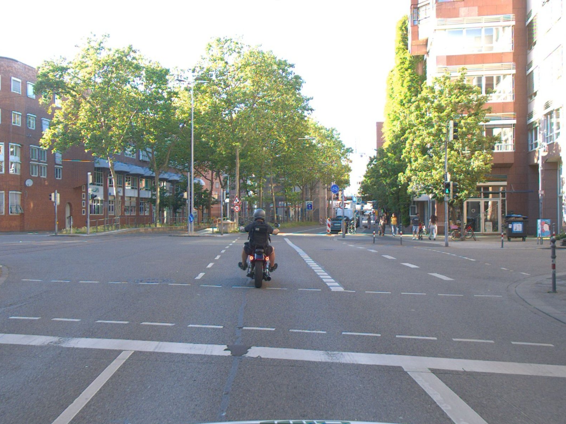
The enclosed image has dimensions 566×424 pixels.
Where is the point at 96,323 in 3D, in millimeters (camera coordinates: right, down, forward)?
(-2609, 1485, 7944)

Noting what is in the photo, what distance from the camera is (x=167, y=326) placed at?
7.73m

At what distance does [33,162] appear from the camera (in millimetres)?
63491

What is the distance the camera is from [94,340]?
22.5 feet

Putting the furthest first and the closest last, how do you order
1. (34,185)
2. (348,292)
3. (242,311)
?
(34,185) → (348,292) → (242,311)

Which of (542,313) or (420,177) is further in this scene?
(420,177)

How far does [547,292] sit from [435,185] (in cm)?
2589

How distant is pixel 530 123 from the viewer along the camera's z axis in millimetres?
42709

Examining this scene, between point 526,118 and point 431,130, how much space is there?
9964mm

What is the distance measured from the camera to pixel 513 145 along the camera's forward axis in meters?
42.3

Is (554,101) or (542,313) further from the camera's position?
(554,101)

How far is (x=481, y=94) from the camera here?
42.7 metres

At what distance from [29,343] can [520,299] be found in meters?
8.36

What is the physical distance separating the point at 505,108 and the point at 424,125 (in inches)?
312

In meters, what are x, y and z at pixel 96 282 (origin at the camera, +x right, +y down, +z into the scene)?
(-4.12, 1.48, 12.58)

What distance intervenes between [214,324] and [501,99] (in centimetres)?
3958

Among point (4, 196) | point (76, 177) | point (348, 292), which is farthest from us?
point (76, 177)

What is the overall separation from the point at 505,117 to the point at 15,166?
179 ft

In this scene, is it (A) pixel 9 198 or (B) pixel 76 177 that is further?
(B) pixel 76 177

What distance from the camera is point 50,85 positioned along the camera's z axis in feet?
157

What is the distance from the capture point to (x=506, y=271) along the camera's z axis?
1556 cm

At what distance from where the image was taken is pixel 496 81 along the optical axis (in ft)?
148

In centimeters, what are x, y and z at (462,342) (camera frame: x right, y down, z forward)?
(221, 154, 709)
